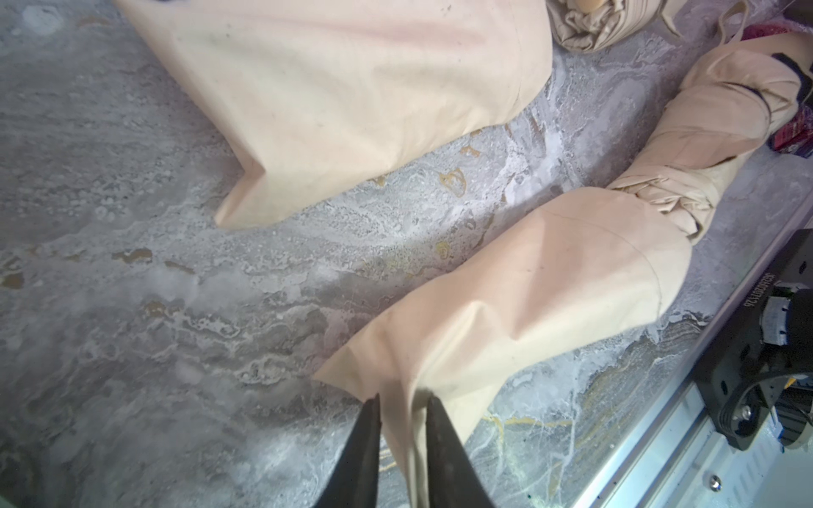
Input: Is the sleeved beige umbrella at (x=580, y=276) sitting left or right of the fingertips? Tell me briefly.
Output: Looks like right.
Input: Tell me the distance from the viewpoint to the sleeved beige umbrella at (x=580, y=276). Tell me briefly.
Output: 114mm.
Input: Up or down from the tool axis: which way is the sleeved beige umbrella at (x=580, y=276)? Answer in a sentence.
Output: Go up.
